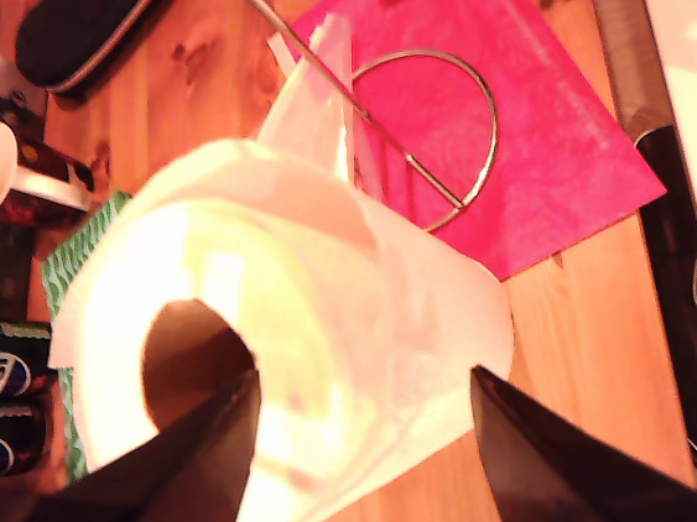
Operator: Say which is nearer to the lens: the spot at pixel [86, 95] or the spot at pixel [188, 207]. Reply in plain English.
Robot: It's the spot at pixel [188, 207].
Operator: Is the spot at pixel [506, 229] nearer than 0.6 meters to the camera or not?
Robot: Yes.
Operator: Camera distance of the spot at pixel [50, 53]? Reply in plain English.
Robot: Estimated at 0.512 meters.
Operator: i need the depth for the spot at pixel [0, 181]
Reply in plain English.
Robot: Around 0.479 meters.
